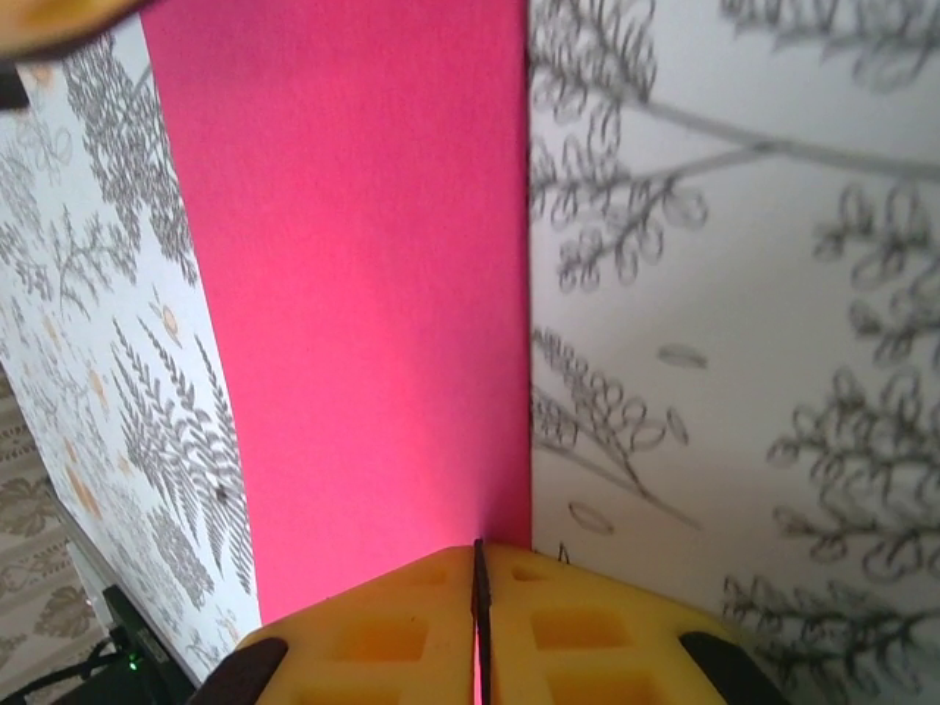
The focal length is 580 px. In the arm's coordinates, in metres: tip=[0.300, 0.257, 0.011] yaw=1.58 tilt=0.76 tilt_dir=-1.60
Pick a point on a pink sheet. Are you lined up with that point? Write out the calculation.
Pink sheet: at (347, 135)
Spot straight below the gripper: (485, 567)
Error right in the image ≈ -0.024 m
Error up in the image ≈ 0.065 m
Image right, in the arm's axes = (cos(yaw), sin(yaw)) = (cos(1.58), sin(1.58)) = (-0.009, 1.000)
Image up, in the arm's axes = (-sin(yaw), cos(yaw)) = (-1.000, -0.009)
Move = error right · image right + error up · image up = -0.024 · (-0.009, 1.000) + 0.065 · (-1.000, -0.009) = (-0.065, -0.025) m
Goal = tip + move = (0.300, 0.257) + (-0.065, -0.025) = (0.235, 0.232) m
Length of the move = √((-0.065)² + (-0.025)²) = 0.070 m
Lined up (within 0.02 m)? 0.070 ≥ 0.02, so no
